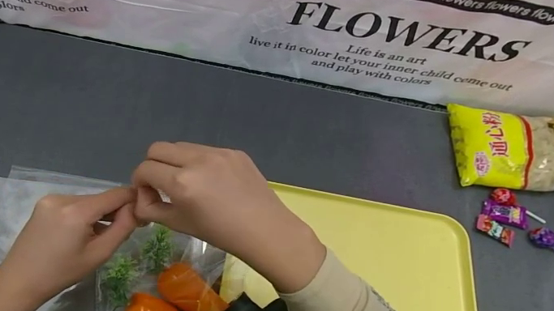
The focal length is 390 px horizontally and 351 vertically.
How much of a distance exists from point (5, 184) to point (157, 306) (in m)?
0.27

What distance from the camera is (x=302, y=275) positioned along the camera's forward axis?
0.29 metres

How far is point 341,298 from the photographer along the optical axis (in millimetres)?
296

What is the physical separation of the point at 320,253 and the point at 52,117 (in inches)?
16.90

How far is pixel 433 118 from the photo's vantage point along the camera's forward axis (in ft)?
2.22

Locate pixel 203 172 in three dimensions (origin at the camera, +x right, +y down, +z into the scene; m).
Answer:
(-0.049, 0.013, 0.263)

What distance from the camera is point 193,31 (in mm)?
589

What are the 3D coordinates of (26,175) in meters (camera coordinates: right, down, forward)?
(-0.325, 0.027, 0.459)

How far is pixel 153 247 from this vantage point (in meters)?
0.40

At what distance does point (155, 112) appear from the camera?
1.865 ft

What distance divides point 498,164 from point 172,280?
47.8 centimetres

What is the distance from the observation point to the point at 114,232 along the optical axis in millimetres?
298

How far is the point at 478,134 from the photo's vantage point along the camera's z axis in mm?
640

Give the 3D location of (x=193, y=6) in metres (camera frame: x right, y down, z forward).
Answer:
(-0.114, -0.228, 0.545)

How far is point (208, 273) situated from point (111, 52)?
0.42 metres

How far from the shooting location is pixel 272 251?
0.930 feet
